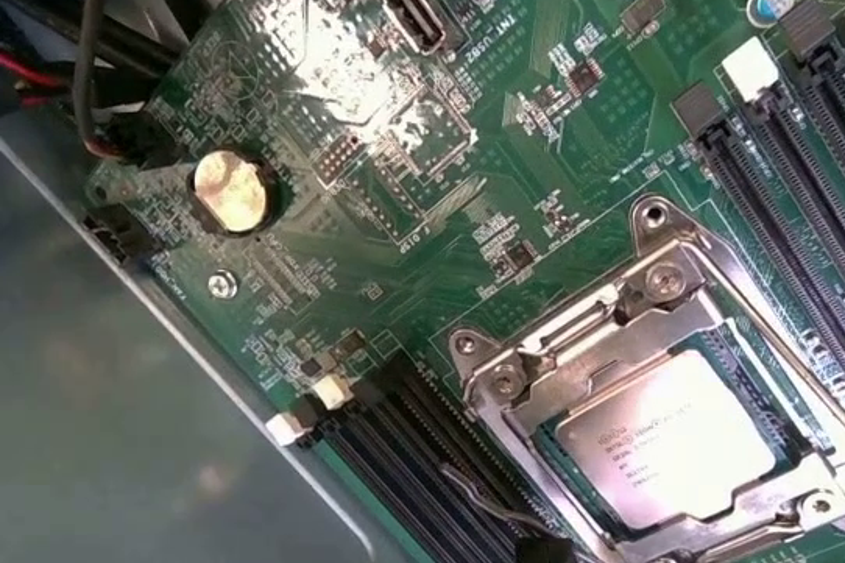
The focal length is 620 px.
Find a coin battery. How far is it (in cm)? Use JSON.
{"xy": [229, 189], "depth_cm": 15.3}
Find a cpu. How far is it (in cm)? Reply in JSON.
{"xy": [663, 439], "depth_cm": 15.2}
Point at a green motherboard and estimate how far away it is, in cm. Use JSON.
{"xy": [468, 173], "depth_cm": 14.3}
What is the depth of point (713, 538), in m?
0.163
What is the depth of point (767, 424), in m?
0.147
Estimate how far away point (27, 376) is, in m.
0.135
